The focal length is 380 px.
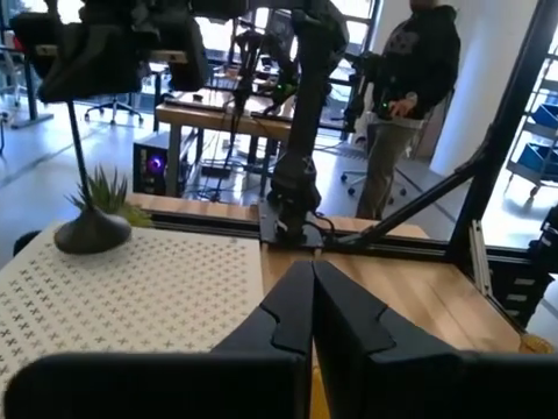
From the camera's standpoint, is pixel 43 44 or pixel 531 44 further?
pixel 531 44

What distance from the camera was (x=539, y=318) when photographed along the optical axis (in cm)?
225.1

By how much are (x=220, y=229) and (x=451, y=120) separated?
4206mm

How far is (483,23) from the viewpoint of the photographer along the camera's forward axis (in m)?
3.911

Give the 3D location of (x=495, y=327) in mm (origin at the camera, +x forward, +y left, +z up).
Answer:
(640, -372, -203)

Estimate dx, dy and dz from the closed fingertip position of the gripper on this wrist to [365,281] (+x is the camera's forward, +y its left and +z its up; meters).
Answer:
(0.609, -0.155, -0.116)

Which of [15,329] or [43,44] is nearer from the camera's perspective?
[15,329]

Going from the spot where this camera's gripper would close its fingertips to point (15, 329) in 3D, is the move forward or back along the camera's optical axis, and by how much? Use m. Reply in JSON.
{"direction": "forward", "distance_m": 0.164}

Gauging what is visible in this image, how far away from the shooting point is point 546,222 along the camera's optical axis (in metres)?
0.873

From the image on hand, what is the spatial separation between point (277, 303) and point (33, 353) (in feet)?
0.857

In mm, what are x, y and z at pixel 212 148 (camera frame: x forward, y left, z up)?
(3599, 638, 581)

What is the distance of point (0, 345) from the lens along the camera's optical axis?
0.258 metres

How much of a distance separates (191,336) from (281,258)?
1.487 ft

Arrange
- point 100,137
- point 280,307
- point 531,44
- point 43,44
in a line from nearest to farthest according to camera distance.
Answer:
point 280,307
point 43,44
point 531,44
point 100,137

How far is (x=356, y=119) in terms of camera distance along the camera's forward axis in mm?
2177

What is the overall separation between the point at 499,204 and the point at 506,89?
3.426 m

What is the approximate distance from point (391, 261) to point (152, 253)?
1.828 ft

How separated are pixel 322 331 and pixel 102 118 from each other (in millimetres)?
4921

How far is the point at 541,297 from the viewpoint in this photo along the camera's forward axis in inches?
34.71

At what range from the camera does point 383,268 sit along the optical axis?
773 millimetres

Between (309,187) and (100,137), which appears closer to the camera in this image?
(309,187)

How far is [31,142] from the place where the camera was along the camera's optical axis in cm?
348.6

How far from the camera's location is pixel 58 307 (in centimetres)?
30.1

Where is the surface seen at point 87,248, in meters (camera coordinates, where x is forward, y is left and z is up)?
(0.365, 0.187, -0.038)

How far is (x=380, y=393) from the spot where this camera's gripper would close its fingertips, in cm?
5.7

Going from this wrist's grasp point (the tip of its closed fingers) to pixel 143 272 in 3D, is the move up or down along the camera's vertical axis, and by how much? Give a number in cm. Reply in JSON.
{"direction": "down", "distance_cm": 4.1}

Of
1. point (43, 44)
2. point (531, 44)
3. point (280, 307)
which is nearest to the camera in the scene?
point (280, 307)
